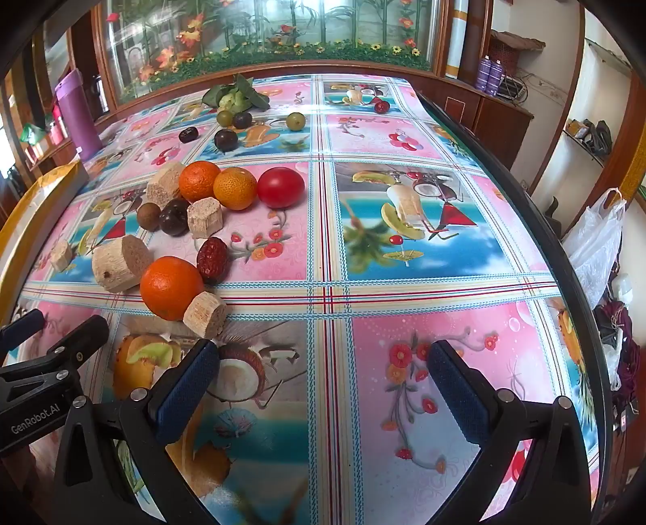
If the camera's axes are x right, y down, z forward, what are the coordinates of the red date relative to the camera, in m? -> (-0.060, -0.005, 0.128)
